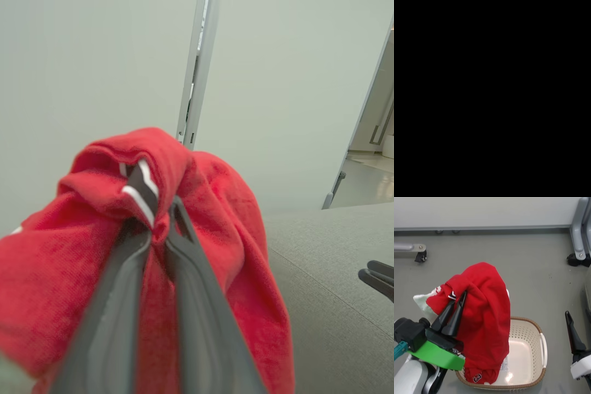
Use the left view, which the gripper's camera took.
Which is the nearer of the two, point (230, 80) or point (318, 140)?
point (230, 80)

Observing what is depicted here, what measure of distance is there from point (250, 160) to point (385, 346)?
2.522ft

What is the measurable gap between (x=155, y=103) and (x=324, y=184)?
1070mm

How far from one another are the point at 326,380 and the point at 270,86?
34.90 inches

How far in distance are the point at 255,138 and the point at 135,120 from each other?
19.89 inches

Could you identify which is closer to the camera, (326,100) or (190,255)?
(190,255)

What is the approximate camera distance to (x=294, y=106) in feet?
3.72

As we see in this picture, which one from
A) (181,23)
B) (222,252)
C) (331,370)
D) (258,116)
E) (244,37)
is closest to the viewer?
(222,252)

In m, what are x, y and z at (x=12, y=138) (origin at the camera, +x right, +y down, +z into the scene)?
(-0.451, -0.145, 0.587)

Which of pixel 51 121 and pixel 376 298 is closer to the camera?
pixel 376 298

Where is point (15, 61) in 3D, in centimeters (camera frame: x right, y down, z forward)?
(-40.6, -30.9, 53.1)

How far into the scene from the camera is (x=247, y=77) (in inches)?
37.09

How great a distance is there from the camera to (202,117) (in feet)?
2.97

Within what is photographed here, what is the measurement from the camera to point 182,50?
0.77 m

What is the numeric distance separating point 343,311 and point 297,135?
0.86 meters

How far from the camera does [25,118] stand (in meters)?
0.59

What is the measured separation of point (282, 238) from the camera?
65.0 centimetres

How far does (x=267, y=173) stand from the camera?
1.21m

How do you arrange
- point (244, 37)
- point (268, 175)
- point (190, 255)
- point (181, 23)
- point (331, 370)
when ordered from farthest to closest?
point (268, 175) → point (244, 37) → point (181, 23) → point (331, 370) → point (190, 255)

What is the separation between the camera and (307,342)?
0.52 m

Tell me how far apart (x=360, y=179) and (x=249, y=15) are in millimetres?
2961

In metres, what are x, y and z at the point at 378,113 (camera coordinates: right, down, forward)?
(2.733, -1.283, 4.466)

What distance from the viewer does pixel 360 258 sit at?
23.41 inches
